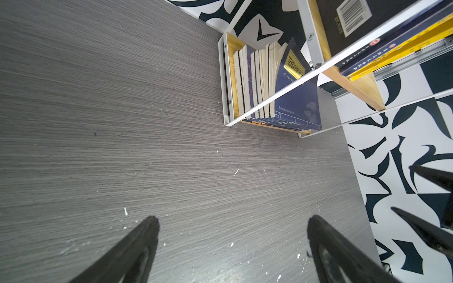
If the image is given a quarter turn clockwise, would the yellow label near [293, 66] end up below or above the book near [383, 46]? Above.
In 'from the camera, the yellow label near [293, 66] is on the ___ of the book near [383, 46]', which option is incorrect, left or right? Right.
Suppose we store range-from-camera for the book near [383, 46] and the yellow label near [293, 66]. Which gets the maximum of the two ranges, the book near [383, 46] or the yellow label near [293, 66]? The yellow label.
If this were one lens of a stereo pair, which would show the smaller disparity between left and right images: the book near [383, 46] or the yellow label near [293, 66]? The yellow label.
